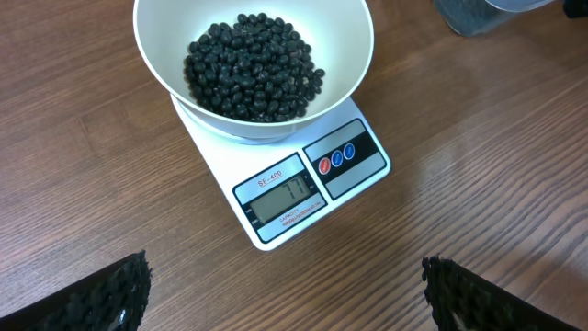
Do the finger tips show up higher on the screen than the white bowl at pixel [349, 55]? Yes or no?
no
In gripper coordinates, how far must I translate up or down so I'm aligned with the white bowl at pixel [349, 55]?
up by 4.6 centimeters
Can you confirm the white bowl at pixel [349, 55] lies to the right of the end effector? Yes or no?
yes
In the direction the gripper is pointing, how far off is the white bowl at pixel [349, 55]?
approx. 18.7 centimeters
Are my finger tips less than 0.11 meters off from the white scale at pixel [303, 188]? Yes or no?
no
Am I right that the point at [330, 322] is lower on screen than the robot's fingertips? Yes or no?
yes
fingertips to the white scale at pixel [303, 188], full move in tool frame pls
right by 0.8 centimeters, down by 6.3 centimeters, forward by 16.1 centimeters
